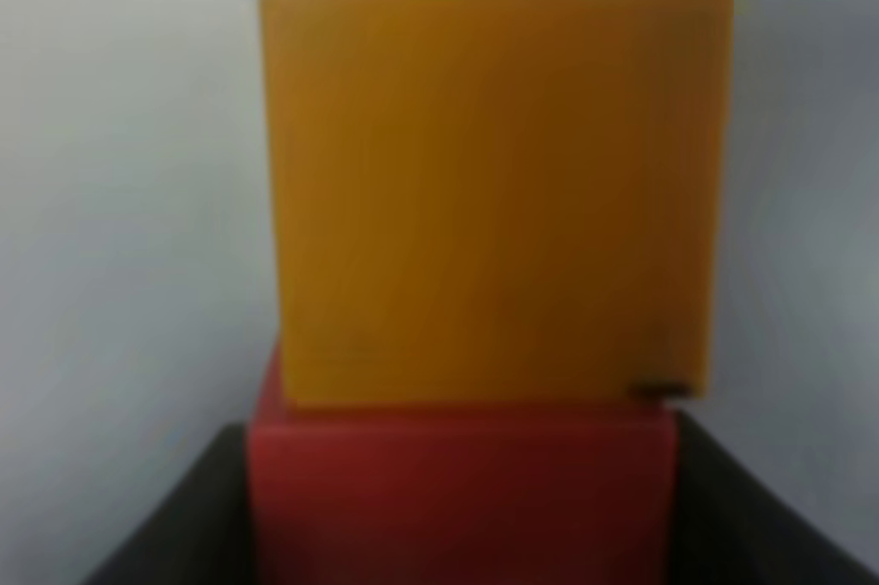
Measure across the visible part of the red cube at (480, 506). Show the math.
Physical size: about 4.1 cm
Opposite edges: (251, 485), (666, 524)
Size in pixels = sqrt((666 - 251)^2 + (524 - 485)^2) = 417 px
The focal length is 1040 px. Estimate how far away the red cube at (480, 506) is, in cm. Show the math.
Distance from the camera = focal length * physical size / size in pixels = 1040 * 4.1 / 417 = 10.2 cm
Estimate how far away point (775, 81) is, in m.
0.141
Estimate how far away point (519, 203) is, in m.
0.092
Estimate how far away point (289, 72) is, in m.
0.089
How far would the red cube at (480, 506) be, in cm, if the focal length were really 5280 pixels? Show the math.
Distance from the camera = focal length * physical size / size in pixels = 5280 * 4.1 / 417 = 51.9 cm
